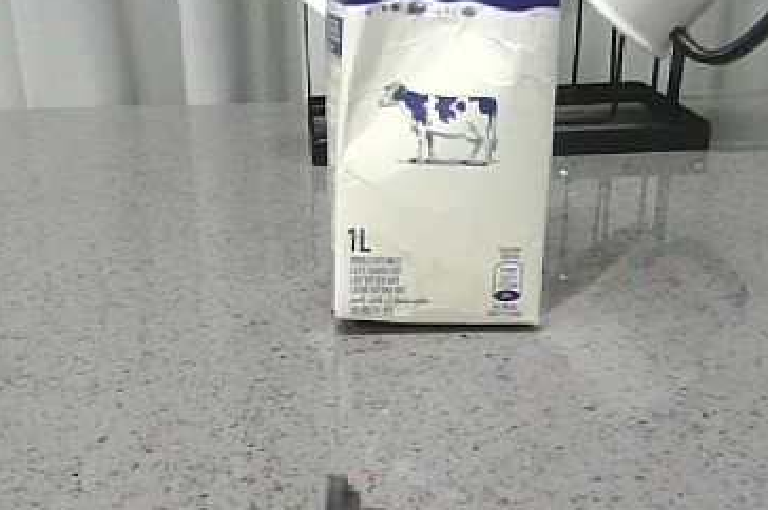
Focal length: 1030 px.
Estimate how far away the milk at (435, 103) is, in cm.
33.7
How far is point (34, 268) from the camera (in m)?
0.451
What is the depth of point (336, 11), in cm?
33.9
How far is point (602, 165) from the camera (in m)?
0.569
